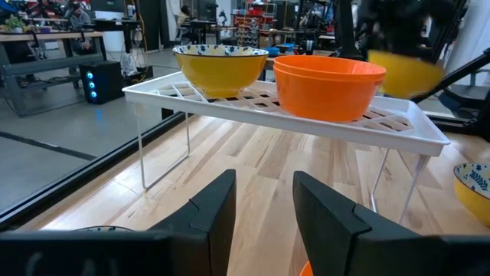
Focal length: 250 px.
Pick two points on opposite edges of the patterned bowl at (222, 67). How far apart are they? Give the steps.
Actual size ≈ 9.5 cm
Opposite edges: (181, 69), (259, 72)
Size in the image = √((259 - 181)² + (72 - 69)²) = 78 px
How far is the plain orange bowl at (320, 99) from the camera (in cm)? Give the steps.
Actual size ≈ 9.7 cm
Opposite edges: (277, 90), (369, 101)
Size in the image = √((369 - 277)² + (101 - 90)²) = 93 px
Depth = focal length × actual size / size in the image = 250 × 9.7 / 93 = 26.1 cm
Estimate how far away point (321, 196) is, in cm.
8.0
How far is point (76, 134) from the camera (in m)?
2.402
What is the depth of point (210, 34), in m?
3.690
